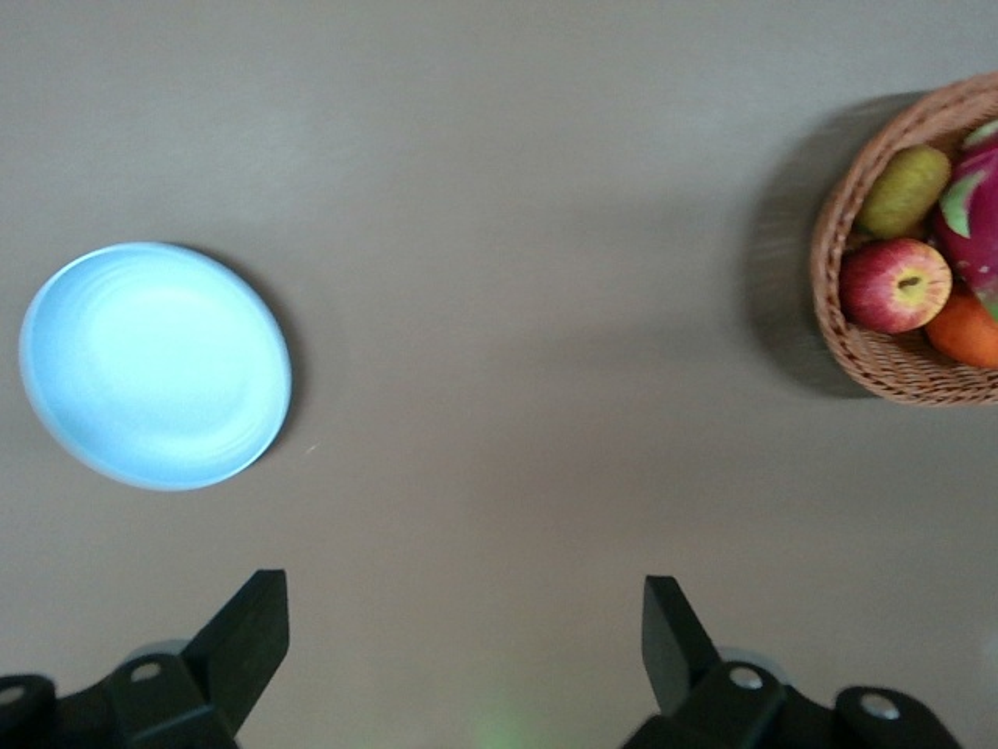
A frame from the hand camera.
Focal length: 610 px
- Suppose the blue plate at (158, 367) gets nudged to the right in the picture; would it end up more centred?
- Yes
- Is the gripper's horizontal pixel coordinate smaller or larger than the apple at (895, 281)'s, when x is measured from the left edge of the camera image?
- Smaller
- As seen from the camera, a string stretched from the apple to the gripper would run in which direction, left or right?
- Left
